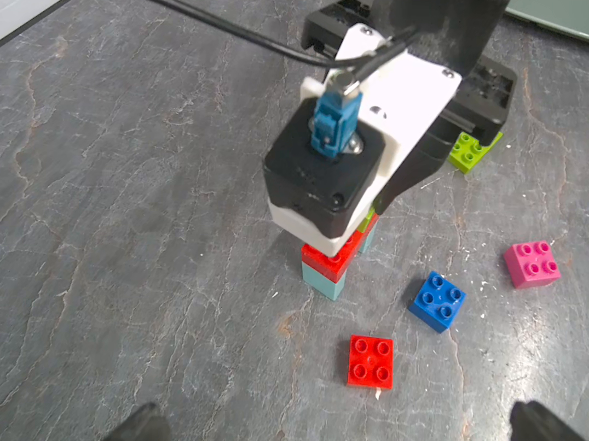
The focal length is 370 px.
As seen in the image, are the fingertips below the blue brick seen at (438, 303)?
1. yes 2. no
1

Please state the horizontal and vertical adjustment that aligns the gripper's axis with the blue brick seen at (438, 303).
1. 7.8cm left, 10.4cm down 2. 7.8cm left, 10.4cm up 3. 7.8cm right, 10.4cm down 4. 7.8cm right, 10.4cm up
3

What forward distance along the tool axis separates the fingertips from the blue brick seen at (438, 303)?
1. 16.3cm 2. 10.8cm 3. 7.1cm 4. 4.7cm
1

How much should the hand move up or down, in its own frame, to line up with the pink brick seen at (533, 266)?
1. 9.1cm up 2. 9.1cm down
2

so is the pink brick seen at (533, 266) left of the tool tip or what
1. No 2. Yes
1

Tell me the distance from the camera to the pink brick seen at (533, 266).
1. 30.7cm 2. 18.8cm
1

